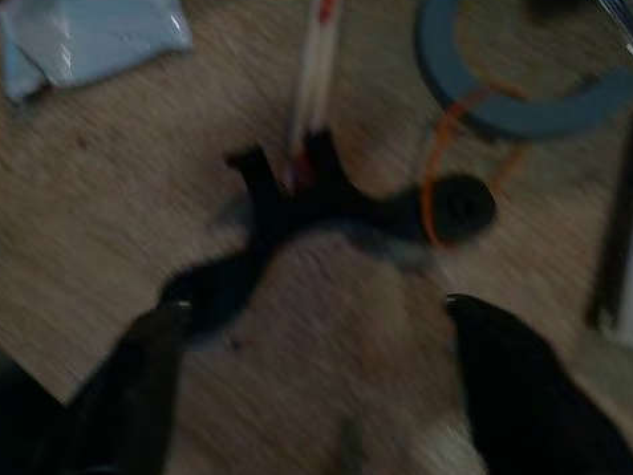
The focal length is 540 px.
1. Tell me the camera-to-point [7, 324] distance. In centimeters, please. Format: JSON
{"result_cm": 18.9}
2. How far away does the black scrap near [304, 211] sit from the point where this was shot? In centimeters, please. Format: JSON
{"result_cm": 18.0}
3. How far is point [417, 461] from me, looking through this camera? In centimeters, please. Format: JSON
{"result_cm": 16.9}
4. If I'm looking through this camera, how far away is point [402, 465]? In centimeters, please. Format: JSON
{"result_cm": 16.9}
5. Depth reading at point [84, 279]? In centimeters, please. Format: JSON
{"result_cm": 19.2}
